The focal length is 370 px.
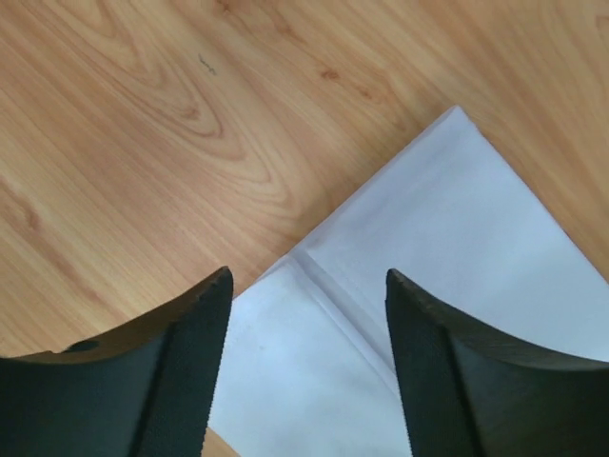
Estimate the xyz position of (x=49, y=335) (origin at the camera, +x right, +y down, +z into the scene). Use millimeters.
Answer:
(-161, 64, 226)

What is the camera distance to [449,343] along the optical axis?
81mm

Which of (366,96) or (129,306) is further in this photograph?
(129,306)

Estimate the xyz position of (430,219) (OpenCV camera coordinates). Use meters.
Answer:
(0.066, -0.007, 0.205)

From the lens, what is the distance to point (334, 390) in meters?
0.223

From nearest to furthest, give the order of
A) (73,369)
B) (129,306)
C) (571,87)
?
(73,369) < (571,87) < (129,306)

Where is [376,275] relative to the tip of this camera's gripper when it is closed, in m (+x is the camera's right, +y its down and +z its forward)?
(0.038, 0.005, 0.062)

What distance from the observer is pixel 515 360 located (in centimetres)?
6.3

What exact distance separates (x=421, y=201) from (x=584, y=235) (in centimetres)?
9.3

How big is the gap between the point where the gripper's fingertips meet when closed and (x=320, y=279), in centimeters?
6.4

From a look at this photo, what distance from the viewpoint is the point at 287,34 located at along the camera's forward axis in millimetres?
195

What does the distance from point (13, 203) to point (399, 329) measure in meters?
0.227

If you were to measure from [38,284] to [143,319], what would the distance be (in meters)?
0.175

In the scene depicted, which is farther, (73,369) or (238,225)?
(238,225)

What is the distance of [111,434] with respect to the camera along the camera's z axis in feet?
0.207

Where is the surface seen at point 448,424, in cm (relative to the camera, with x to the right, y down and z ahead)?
(3.1, 4.3, 8.2)

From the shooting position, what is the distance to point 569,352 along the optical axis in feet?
0.697

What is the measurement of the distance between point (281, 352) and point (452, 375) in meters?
0.154

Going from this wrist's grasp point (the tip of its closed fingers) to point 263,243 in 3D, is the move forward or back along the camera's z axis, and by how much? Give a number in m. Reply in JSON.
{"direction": "forward", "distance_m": 0.063}

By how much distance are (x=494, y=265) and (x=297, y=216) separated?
0.374 ft

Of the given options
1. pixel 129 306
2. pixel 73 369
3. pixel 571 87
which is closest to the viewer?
pixel 73 369

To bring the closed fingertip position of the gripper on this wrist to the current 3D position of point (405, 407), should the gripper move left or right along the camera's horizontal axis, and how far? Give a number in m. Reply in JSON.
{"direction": "right", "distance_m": 0.031}

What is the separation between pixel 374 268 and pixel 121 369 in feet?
0.532

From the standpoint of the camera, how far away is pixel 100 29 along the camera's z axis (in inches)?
7.79

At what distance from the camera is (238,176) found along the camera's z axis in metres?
0.207

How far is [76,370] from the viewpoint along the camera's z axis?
51mm

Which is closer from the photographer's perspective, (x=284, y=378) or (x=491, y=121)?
(x=491, y=121)
